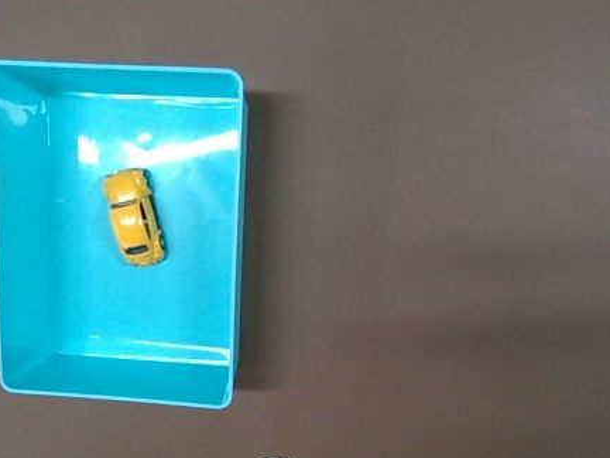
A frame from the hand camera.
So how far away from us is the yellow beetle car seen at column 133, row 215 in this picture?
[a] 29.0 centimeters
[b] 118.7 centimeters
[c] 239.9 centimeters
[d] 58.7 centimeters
[d]
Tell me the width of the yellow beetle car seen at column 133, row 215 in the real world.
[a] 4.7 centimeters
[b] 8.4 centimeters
[a]
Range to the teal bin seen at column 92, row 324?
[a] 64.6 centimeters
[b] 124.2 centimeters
[a]
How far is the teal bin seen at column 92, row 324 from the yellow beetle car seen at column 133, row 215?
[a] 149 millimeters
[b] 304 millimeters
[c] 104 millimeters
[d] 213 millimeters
[a]
